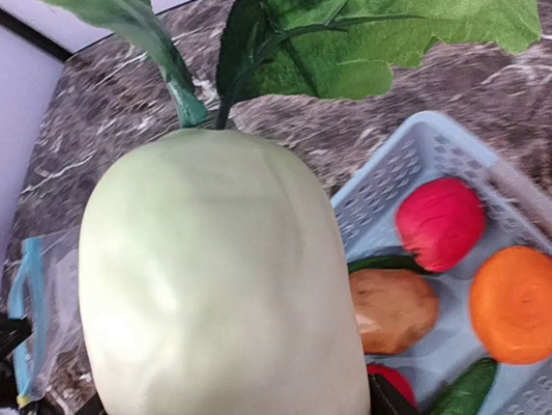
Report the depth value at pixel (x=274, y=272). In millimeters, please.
I'd estimate 64 mm.
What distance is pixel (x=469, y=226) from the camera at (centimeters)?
Looks like 22.2 cm.
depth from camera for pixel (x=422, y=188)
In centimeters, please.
Estimated at 24.0 cm.
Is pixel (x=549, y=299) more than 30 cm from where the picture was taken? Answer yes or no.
No.
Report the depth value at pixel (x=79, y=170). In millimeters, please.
536 mm from the camera.
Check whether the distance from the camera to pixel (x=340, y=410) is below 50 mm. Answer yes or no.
No.
